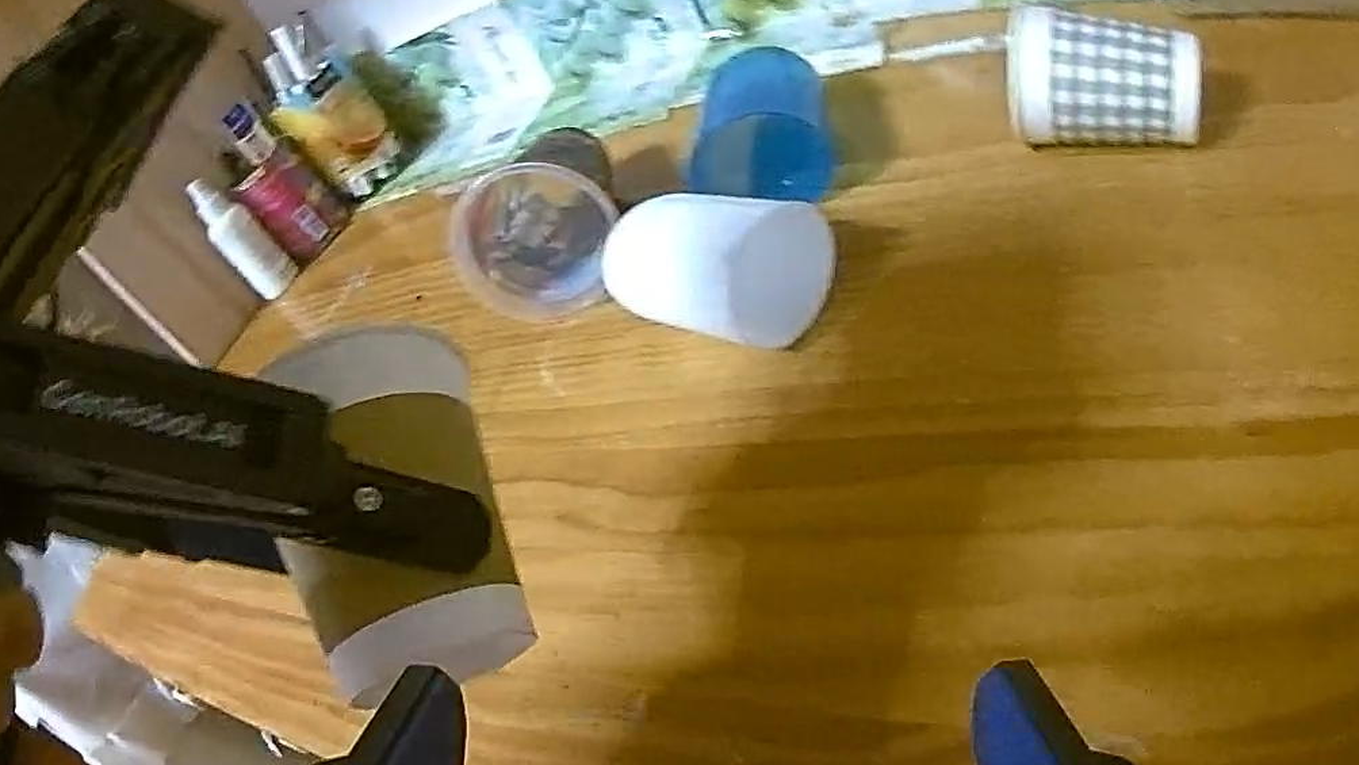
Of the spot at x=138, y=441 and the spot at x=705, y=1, the spot at x=705, y=1 is lower.
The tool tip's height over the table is 5 inches.
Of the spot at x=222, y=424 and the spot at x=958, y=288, the spot at x=222, y=424 is higher.
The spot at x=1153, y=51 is 2 inches above the table.
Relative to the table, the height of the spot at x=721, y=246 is 2 inches.
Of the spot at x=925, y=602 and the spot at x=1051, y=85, the spot at x=925, y=602 is lower.
